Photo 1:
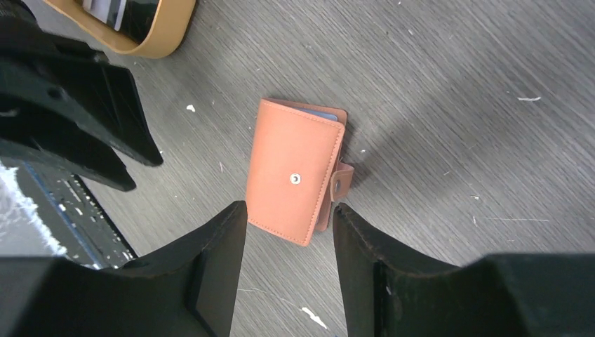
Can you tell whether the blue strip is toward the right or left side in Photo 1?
Left.
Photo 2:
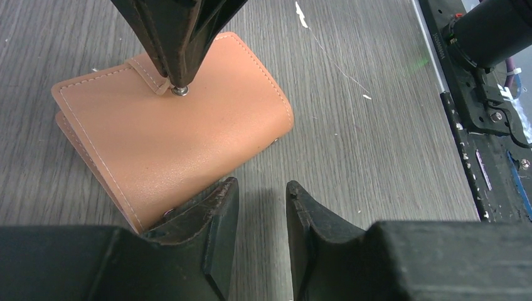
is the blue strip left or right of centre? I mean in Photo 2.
Right.
